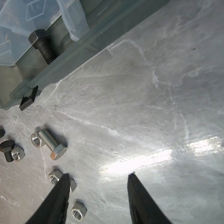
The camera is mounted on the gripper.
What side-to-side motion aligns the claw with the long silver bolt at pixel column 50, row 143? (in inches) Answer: left 3.1 inches
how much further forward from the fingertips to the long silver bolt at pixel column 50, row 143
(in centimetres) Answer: 9.2 centimetres
